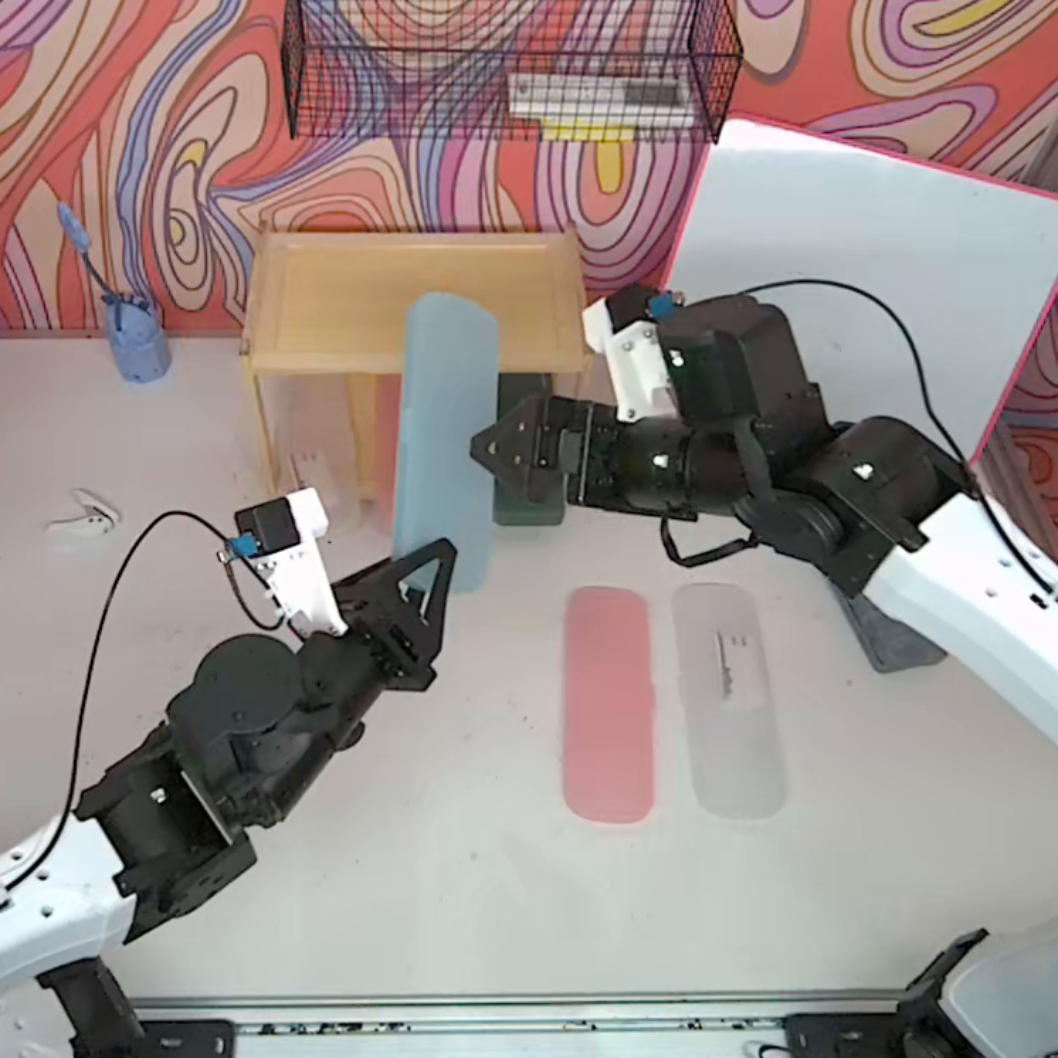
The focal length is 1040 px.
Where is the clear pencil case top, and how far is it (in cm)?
(732, 724), 92.4 cm
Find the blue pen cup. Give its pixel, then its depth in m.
(139, 329), 1.130 m
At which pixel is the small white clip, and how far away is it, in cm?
(88, 529), 104.1 cm
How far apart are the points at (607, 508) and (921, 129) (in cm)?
67.8
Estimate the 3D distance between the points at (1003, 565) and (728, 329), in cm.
16.9
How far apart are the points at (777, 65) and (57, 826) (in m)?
0.913
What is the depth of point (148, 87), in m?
1.030
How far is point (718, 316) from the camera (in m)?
0.561
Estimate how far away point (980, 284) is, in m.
0.959
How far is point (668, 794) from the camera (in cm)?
88.8
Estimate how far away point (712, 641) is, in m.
0.956
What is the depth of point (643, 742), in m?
0.907
